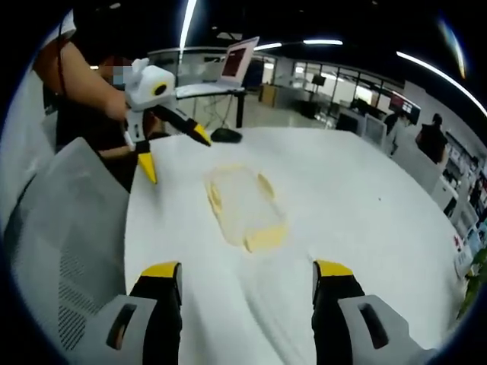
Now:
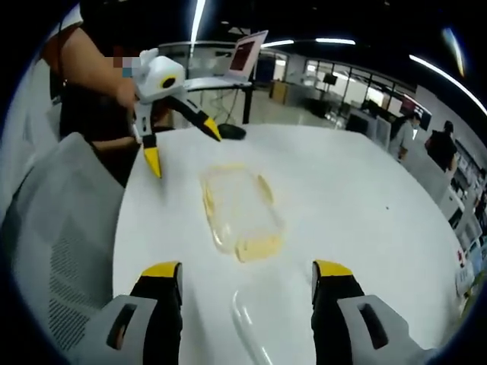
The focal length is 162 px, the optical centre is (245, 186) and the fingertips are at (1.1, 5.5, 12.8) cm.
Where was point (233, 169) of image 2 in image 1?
[235, 168]
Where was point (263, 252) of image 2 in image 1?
[268, 244]
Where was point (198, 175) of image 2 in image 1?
[202, 175]
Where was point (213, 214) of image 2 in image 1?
[221, 211]
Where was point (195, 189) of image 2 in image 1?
[199, 189]
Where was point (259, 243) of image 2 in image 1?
[264, 235]
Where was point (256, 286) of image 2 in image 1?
[264, 273]
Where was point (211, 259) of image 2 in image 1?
[220, 252]
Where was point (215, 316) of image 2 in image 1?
[225, 307]
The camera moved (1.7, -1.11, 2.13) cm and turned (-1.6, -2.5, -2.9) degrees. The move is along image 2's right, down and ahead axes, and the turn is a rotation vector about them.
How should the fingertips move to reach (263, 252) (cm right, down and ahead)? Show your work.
Match in image 1: (268, 244)
Lens distortion: too large to triangulate
Depth by eye ≈ 21.0 cm
Right of the camera ≈ 2.5 cm
Down from the camera ≈ 9.2 cm
From the fingertips = (right, down, depth) − fingertips = (2.5, 9.2, 21.0) − (1.1, 5.5, 12.8) = (1.4, 3.7, 8.2) cm
Is that point where the fingertips would close? no
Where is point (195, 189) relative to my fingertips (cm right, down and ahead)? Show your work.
Match in image 1: (199, 189)
Lens distortion: small
Without the rotation = (199, 189) rotated by (1.6, 2.5, 2.9) degrees = (207, 182)
Disparity in x = 207 − 195 = 12 px
Pixels from centre = 207 − 245 = -38 px
Depth = (focal length × move right − pixels from centre × move ahead) ÷ disparity = (162 × 1.7 − (-38) × 2.13) ÷ 12 = (275.4 − (-80.94)) ÷ 12 = 356.34 ÷ 12 = 29.7 cm
Right of the camera ≈ -9.6 cm
Down from the camera ≈ 0.6 cm
From the fingertips = (right, down, depth) − fingertips = (-9.6, 0.6, 29.7) − (1.1, 5.5, 12.8) = (-10.7, -4.9, 16.9) cm
Is that point where the fingertips would close? no
